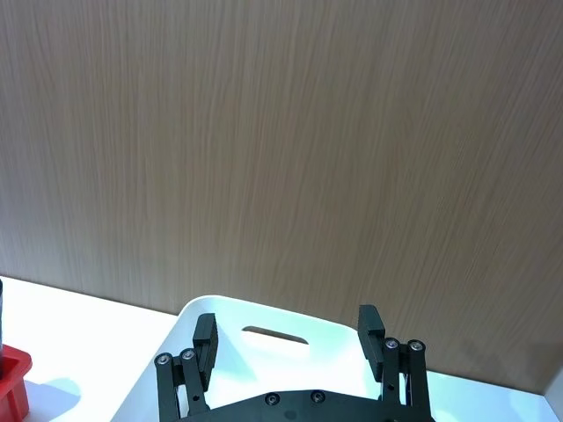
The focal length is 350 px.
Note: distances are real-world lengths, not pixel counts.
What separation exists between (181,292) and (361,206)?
0.910 feet

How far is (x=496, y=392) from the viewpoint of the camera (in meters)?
0.463

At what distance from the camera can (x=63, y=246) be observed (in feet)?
1.585

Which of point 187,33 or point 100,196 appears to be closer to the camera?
point 187,33

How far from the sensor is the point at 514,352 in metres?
0.445

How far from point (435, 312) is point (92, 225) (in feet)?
1.514

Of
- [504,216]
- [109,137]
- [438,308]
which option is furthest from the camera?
[438,308]

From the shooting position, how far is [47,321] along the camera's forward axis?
46.3 cm

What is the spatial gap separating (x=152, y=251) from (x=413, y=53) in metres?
0.385

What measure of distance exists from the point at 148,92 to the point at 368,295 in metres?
0.356

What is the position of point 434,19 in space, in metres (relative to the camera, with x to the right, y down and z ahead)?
(0.138, -0.173, 0.309)

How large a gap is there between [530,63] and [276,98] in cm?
23.7

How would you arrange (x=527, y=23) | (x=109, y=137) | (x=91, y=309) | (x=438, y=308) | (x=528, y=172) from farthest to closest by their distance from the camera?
(x=91, y=309), (x=438, y=308), (x=109, y=137), (x=528, y=172), (x=527, y=23)

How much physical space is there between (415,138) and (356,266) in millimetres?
168

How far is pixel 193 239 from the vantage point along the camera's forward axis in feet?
1.467

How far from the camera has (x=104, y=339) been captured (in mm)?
450

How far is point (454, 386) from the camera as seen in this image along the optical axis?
467 mm

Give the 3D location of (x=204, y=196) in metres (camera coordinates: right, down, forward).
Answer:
(-0.091, -0.018, 0.419)

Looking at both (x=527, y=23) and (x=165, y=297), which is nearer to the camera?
(x=527, y=23)

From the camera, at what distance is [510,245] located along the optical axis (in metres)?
0.387

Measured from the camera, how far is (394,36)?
0.319 meters

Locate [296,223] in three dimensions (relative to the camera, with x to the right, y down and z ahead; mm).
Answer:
(20, 15, 415)
